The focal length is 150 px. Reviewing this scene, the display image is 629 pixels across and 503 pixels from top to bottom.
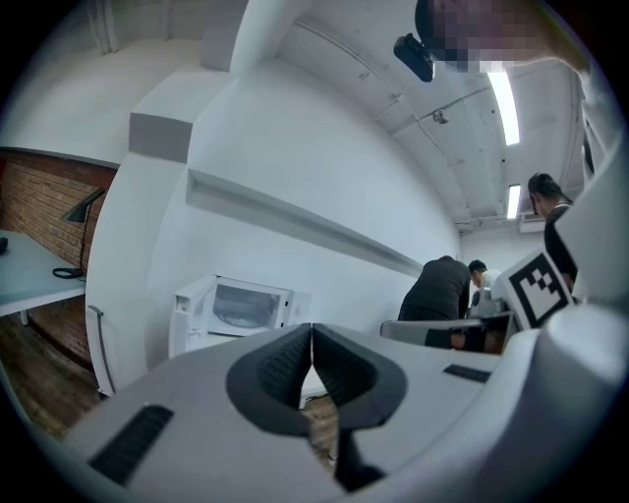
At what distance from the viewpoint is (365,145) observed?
4.108ft

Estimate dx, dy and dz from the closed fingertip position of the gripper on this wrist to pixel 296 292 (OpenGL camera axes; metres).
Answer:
(-0.090, -0.133, -0.543)

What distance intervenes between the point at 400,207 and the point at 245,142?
60.54 inches

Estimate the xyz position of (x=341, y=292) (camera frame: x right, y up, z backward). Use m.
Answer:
(0.223, -0.339, -1.184)

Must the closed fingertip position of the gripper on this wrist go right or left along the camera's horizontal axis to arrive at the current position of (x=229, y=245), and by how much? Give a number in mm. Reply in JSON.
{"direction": "left", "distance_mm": 505}

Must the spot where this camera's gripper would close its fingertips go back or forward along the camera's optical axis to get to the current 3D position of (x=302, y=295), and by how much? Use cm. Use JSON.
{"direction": "forward", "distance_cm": 55.7}

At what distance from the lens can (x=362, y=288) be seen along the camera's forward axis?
1.305m

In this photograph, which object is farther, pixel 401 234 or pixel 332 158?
pixel 401 234

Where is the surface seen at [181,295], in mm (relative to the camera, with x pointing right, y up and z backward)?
(-231, -76, -200)

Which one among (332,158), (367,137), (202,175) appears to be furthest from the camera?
(367,137)

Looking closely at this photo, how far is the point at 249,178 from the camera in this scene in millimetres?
715

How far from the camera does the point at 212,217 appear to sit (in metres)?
0.755

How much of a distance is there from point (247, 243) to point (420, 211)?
2116 millimetres

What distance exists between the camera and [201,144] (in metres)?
0.574

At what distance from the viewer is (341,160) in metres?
1.057

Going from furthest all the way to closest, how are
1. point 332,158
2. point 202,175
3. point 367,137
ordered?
point 367,137 → point 332,158 → point 202,175

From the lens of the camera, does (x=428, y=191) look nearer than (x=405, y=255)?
No

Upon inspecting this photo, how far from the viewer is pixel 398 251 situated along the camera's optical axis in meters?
1.365

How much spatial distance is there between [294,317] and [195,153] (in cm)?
96.7

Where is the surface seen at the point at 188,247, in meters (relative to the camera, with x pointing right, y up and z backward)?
(-0.702, 0.023, -0.678)

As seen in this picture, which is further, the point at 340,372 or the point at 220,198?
the point at 220,198

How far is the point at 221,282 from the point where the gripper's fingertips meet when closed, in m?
0.565

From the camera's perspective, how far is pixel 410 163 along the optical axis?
1.800 metres

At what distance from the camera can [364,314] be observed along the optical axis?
130.5 centimetres

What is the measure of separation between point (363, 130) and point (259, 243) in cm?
156.7

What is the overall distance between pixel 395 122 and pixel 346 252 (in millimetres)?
1887

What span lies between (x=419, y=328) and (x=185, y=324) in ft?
1.115
